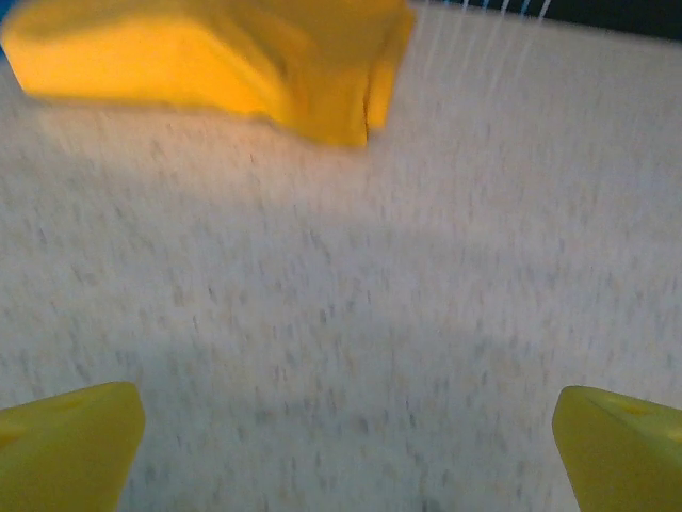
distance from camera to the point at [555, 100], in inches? Roughly 11.5 in.
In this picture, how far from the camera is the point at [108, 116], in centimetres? Roughly 23.0 cm.
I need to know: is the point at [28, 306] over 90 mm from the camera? Yes.
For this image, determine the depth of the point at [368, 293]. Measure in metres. Roughly 0.172 m.
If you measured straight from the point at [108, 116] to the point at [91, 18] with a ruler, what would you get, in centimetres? Roughly 4.8 cm.
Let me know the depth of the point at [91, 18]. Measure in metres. Roughly 0.204 m.
